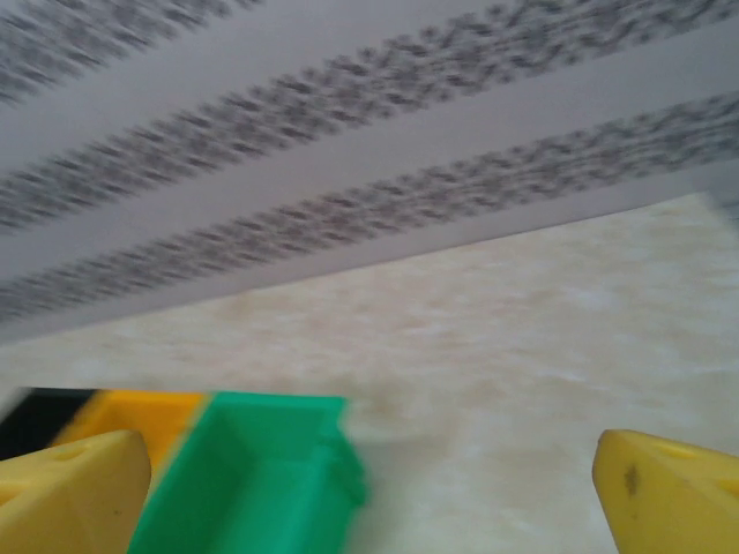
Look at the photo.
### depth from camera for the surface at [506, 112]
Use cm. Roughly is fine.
45 centimeters

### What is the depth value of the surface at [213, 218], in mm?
554 millimeters

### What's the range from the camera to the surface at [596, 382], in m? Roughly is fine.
0.34 meters

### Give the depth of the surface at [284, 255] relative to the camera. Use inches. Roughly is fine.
23 inches

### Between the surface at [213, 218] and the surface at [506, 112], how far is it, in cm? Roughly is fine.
36 centimeters

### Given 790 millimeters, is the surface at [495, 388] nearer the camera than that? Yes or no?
Yes

